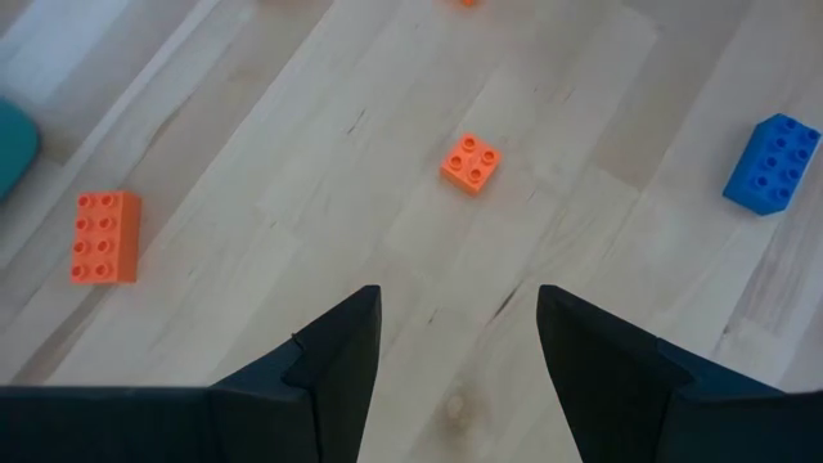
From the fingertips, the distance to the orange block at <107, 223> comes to 11 in.
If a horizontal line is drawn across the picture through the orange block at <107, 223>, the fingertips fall below it.
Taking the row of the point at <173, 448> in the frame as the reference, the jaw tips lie above it.
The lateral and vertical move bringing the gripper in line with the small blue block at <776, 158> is 9 in right and 0 in up.
